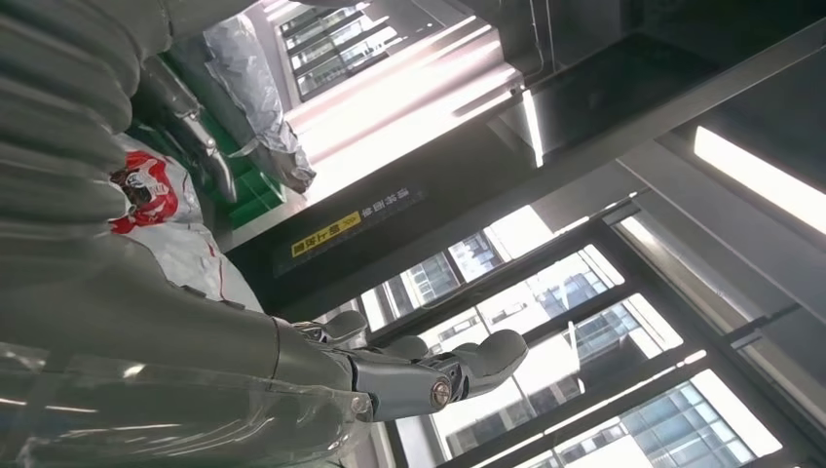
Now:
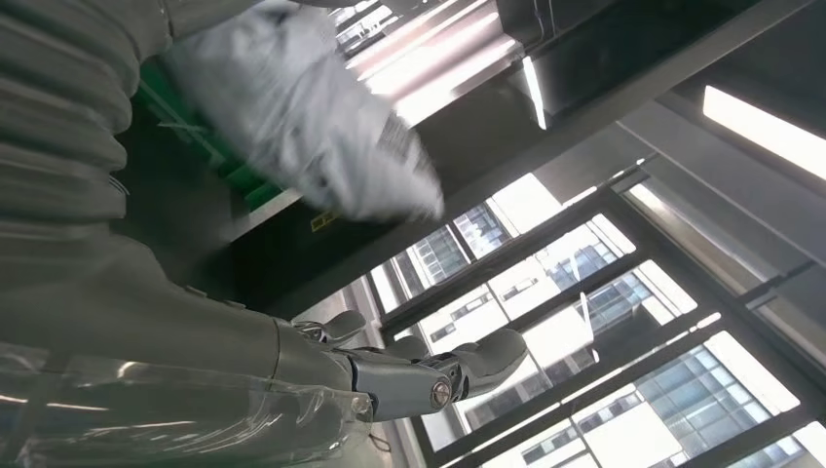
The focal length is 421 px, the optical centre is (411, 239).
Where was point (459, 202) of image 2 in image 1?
[449, 233]
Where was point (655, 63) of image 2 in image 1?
[649, 109]
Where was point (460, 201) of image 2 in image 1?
[450, 232]
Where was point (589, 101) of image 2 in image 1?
[583, 141]
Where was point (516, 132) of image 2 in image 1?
[509, 168]
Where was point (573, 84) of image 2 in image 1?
[568, 123]
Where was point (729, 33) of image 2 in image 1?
[721, 85]
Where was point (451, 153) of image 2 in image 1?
[444, 183]
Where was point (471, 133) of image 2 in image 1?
[466, 164]
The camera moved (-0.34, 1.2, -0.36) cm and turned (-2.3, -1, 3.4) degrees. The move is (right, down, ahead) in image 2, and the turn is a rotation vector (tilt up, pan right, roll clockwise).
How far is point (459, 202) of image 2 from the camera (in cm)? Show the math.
Same point in image 1: (449, 233)
Lens distortion: small
With the camera's turn undone = (449, 233) rotated by (2.3, 1, -3.4) degrees = (456, 214)
Parallax in y = 214 - 202 = 12 px
Pixels from centre = 214 - 239 = -25 px
Depth = (focal length * move down - pixels from centre * move ahead) / parallax = (421 * 1.2 - (-25) * (-0.36)) / 12 = (505.2 - 9) / 12 = 496.2 / 12 = 41.4 cm
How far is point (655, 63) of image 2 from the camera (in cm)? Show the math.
Same point in image 1: (649, 109)
Lens distortion: small
With the camera's turn undone = (649, 109) rotated by (2.3, 1, -3.4) degrees = (653, 74)
Parallax in y = 74 - 63 = 11 px
Pixels from centre = 74 - 239 = -165 px
Depth = (focal length * move down - pixels from centre * move ahead) / parallax = (421 * 1.2 - (-165) * (-0.36)) / 11 = (505.2 - 59.4) / 11 = 445.8 / 11 = 40.5 cm
